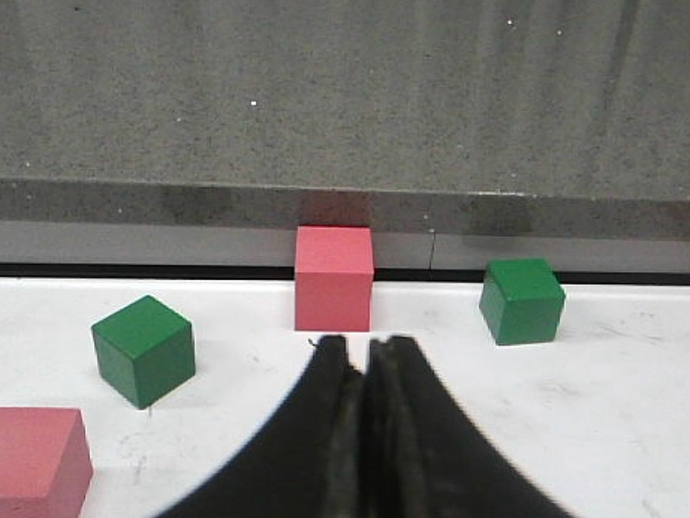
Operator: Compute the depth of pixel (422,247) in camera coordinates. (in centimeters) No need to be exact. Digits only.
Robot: 63
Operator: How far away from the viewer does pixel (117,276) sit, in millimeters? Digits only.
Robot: 630
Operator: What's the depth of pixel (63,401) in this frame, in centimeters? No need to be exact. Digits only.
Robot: 52
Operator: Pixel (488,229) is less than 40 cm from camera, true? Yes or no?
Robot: no
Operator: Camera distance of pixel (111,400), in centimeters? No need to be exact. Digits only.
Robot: 52
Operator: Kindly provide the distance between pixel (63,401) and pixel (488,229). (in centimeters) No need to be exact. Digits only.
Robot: 35
